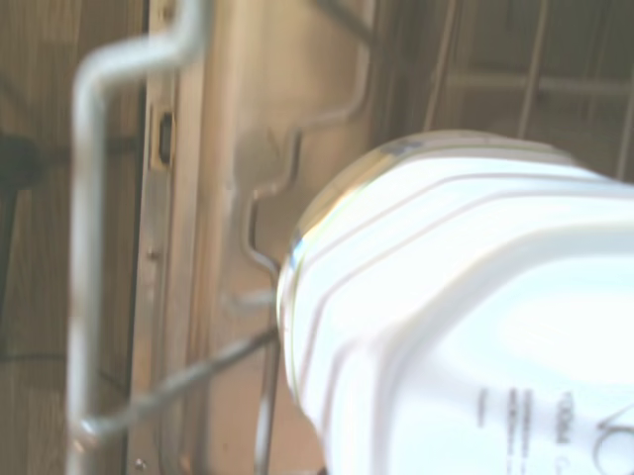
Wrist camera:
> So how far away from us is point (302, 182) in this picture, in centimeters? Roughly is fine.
30 cm
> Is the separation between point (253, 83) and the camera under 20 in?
yes
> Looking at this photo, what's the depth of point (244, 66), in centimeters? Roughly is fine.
29 cm
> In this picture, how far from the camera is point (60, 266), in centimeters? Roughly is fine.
87 cm
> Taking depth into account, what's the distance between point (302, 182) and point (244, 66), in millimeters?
63 mm
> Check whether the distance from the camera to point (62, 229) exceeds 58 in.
no
